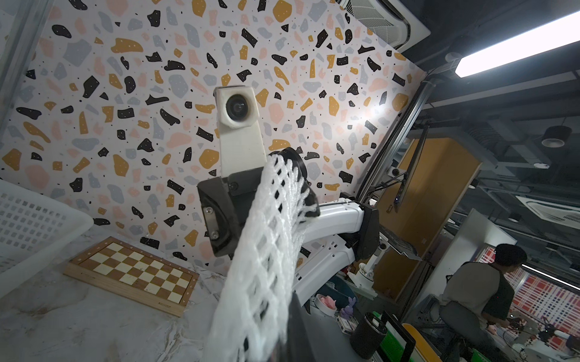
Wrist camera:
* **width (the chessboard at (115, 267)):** 0.112 m.
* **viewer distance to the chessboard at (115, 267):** 0.437 m.
